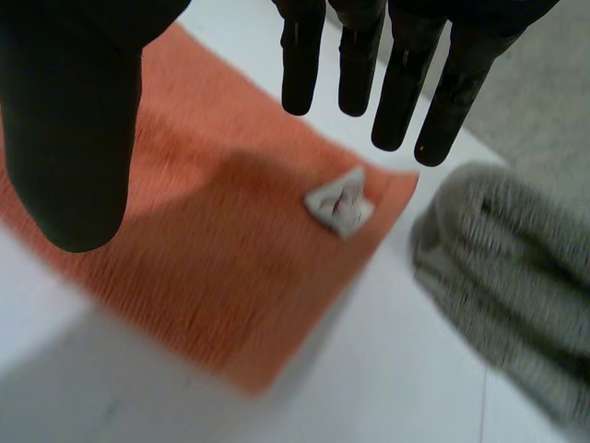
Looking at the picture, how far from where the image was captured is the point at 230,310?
15.3cm

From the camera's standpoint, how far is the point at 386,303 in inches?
8.00

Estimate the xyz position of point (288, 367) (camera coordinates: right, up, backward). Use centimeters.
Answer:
(-0.2, -6.1, -14.9)

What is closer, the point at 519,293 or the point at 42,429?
the point at 42,429

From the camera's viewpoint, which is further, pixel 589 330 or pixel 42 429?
pixel 589 330

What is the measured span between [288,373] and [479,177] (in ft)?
0.447

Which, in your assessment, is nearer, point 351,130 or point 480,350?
point 480,350

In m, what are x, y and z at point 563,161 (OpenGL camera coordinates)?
(0.402, 0.085, -0.531)

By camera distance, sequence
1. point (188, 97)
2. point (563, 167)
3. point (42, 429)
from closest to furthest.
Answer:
1. point (42, 429)
2. point (188, 97)
3. point (563, 167)

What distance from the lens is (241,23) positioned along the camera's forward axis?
1.253ft

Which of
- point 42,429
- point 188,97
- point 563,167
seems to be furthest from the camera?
point 563,167

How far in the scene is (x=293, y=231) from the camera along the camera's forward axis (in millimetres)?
200

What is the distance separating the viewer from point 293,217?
0.680 ft

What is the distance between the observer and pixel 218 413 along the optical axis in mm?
125

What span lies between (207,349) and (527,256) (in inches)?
6.51

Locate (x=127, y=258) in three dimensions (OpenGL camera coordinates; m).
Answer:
(-0.066, -0.016, -0.146)

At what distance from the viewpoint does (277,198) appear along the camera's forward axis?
0.693 ft

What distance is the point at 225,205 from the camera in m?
0.191

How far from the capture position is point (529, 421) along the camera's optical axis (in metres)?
0.195

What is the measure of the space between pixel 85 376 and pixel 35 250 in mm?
50

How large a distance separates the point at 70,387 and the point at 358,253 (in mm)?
150

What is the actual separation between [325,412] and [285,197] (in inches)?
4.55

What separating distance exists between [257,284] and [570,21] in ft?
1.825
